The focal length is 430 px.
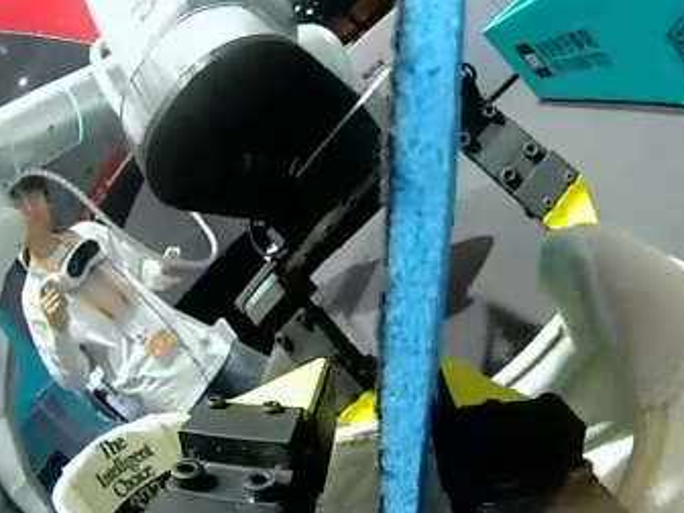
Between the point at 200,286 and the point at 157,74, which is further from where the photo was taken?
the point at 200,286

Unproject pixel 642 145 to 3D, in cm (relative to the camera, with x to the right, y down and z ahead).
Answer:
(24.7, -8.6, 28.5)

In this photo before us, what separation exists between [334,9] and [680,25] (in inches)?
104.65

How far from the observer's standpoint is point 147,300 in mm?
1324

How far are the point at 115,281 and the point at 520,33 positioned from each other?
1320mm

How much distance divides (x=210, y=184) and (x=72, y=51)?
6.41 meters

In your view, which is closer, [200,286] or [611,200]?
[611,200]

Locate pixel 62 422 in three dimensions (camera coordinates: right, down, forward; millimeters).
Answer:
(-1478, 910, 1809)

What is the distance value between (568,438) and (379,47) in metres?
2.54

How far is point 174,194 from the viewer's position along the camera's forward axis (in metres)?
0.13

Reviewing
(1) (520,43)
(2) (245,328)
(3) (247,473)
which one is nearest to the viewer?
(3) (247,473)

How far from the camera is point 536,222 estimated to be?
360mm

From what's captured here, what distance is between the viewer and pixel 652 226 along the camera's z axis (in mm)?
223

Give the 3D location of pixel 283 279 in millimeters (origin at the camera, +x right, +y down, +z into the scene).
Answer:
(-24, 10, 179)

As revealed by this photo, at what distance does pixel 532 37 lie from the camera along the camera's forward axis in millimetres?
420

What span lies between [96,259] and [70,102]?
3.000 ft

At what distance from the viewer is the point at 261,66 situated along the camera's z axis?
11.6 centimetres

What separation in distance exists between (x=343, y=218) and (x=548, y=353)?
0.317 feet

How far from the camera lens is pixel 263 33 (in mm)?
112

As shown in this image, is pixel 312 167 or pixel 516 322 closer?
pixel 312 167

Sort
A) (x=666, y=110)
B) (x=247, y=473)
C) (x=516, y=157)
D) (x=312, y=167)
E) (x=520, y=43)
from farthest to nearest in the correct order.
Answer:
1. (x=520, y=43)
2. (x=666, y=110)
3. (x=312, y=167)
4. (x=516, y=157)
5. (x=247, y=473)

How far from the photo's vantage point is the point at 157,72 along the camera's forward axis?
109 millimetres

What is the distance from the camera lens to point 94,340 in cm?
119.0
